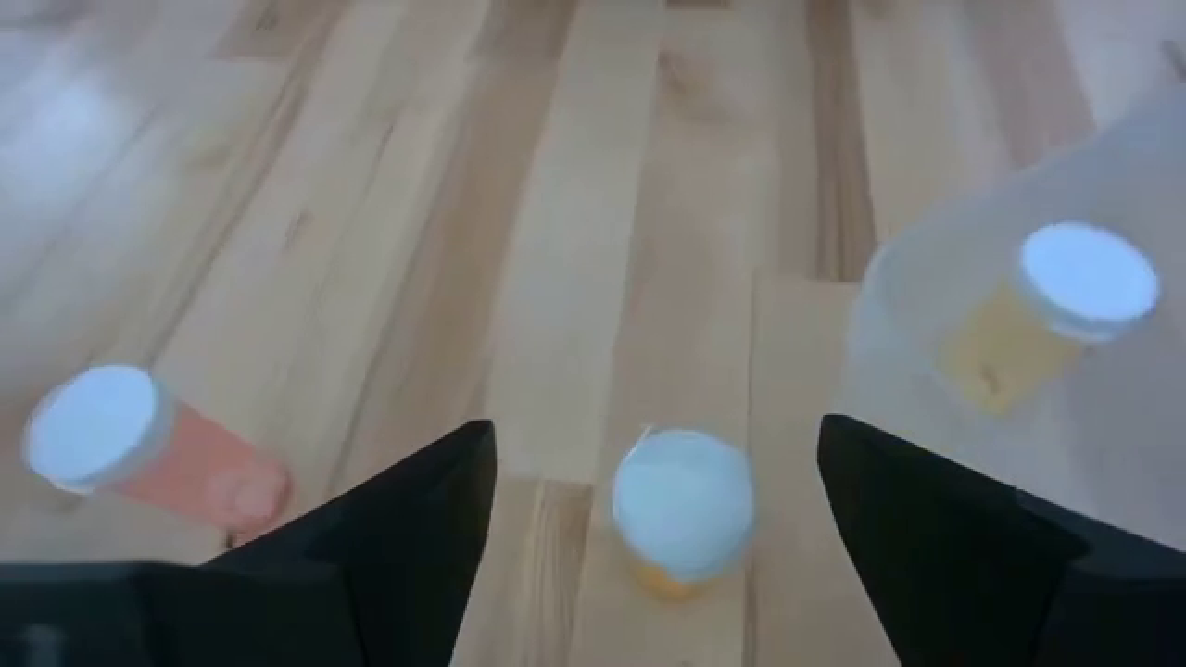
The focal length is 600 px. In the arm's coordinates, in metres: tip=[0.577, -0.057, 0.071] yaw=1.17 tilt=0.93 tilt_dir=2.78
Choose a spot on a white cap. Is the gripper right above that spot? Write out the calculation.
White cap: pixel (684, 504)
Where the gripper would land: (653, 454)
Offset right in the image: about 0.005 m
Offset up in the image: about -0.009 m
Image right, in the arm's axes = (cos(yaw), sin(yaw)) = (cos(1.17), sin(1.17)) = (0.390, 0.921)
Image up, in the arm's axes = (-sin(yaw), cos(yaw)) = (-0.921, 0.390)
Move = offset right * image right + offset up * image up = 0.005 * (0.390, 0.921) + (-0.009) * (-0.921, 0.390) = (0.010, 0.001) m
New position = tip + move = (0.577, -0.057) + (0.010, 0.001) = (0.587, -0.056) m
Distance to move = sqrt(0.010^2 + 0.001^2) = 0.010 m
Lined up (within 0.02 m)? 0.010 < 0.02, so yes
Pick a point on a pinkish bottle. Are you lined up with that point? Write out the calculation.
Pinkish bottle: pixel (138, 447)
Where the gripper would land: (653, 454)
Offset right in the image: about -0.106 m
Offset up in the image: about 0.005 m
Image right, in the arm's axes = (cos(yaw), sin(yaw)) = (cos(1.17), sin(1.17)) = (0.390, 0.921)
Image up, in the arm's axes = (-sin(yaw), cos(yaw)) = (-0.921, 0.390)
Move = offset right * image right + offset up * image up = -0.106 * (0.390, 0.921) + 0.005 * (-0.921, 0.390) = (-0.046, -0.096) m
New position = tip + move = (0.577, -0.057) + (-0.046, -0.096) = (0.531, -0.153) m
Distance to move = sqrt((-0.046)^2 + (-0.096)^2) = 0.106 m
Lined up (within 0.02 m)? 0.106 >= 0.02, so no
